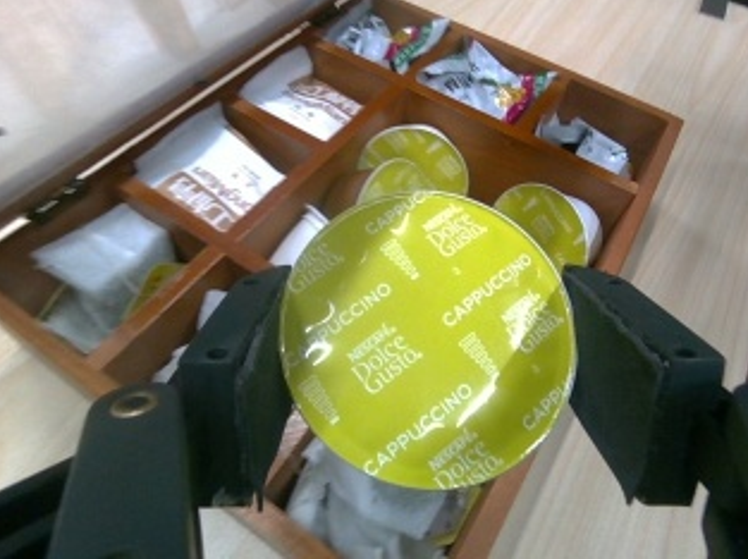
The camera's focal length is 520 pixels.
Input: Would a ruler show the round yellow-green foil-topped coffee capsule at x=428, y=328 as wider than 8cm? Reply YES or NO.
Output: NO.
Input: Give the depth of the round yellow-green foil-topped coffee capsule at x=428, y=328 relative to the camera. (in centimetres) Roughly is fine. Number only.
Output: 8
